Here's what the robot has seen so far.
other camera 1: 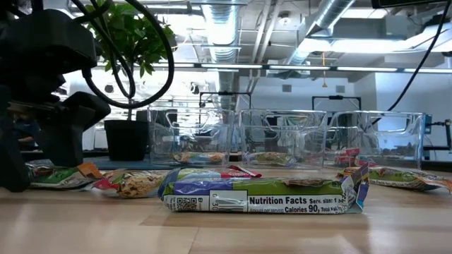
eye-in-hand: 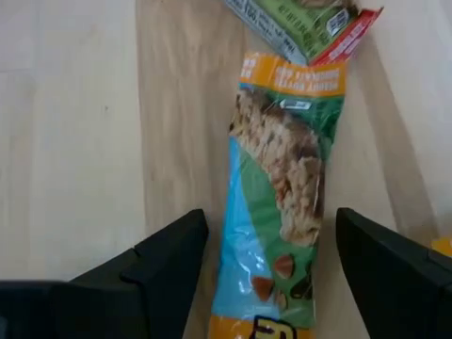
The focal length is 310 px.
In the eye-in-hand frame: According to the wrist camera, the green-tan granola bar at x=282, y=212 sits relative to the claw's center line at 15 millimetres up.
